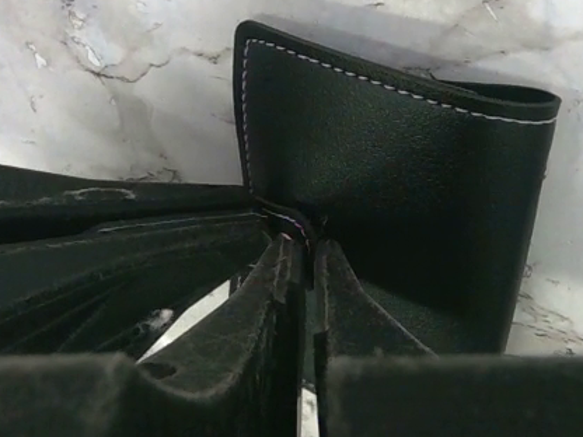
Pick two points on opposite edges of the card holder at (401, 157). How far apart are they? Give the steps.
True size ≈ 7.1 cm
Edge pixels: (242, 163), (531, 232)
Size in pixels = √((531 − 242)² + (232 − 163)²) = 297 px
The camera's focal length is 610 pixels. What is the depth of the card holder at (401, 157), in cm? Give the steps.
Distance from the camera = focal length × true size ÷ size in pixels = 610 × 7.1 ÷ 297 = 14.6 cm
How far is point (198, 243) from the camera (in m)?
0.14
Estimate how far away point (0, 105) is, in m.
0.21
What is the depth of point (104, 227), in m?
0.13
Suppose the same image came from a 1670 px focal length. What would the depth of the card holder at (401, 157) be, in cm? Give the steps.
Distance from the camera = focal length × true size ÷ size in pixels = 1670 × 7.1 ÷ 297 = 39.9 cm
